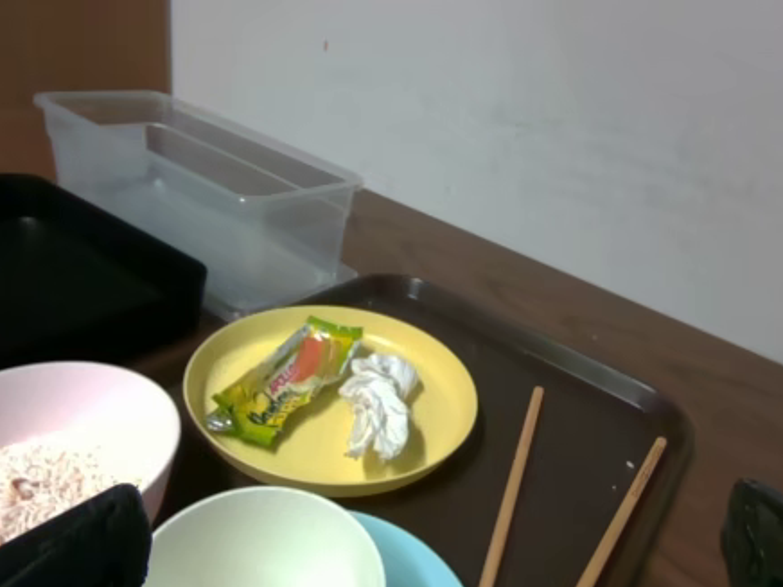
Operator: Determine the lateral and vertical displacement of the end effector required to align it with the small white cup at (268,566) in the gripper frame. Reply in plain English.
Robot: Needs 0.06 m left and 0.11 m down to point at the small white cup at (268,566).
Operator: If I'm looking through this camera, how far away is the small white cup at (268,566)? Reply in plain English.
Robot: I'd say 0.23 m.
